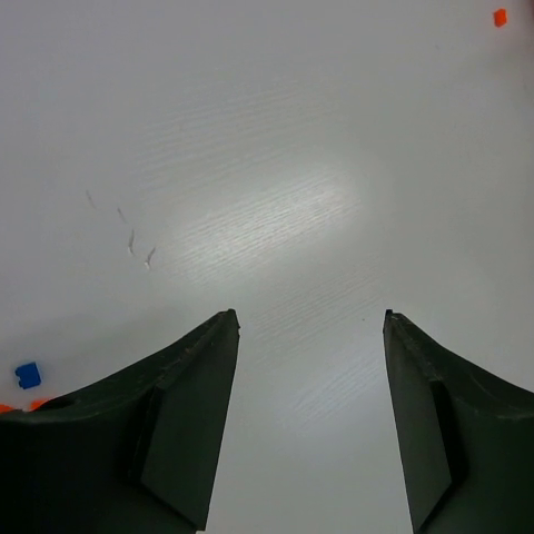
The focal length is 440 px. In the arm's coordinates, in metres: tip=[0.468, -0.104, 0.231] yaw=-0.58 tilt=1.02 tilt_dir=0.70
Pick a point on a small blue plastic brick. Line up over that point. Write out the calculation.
Small blue plastic brick: pixel (29, 377)
Spot straight below the gripper: (203, 311)
Gap right in the image ≈ -0.115 m
Gap up in the image ≈ -0.043 m
Image right, in the arm's axes = (cos(yaw), sin(yaw)) = (cos(-0.58), sin(-0.58)) = (0.836, -0.548)
Image up, in the arm's axes = (-sin(yaw), cos(yaw)) = (0.548, 0.836)
Move = gap right × image right + gap up × image up = -0.115 × (0.836, -0.548) + (-0.043) × (0.548, 0.836) = (-0.120, 0.027) m
Target = tip + move = (0.468, -0.104) + (-0.120, 0.027) = (0.348, -0.077) m
Length of the move = √((-0.120)² + 0.027²) = 0.123 m
Already lined up (within 0.02 m)? 0.123 ≥ 0.02, so no
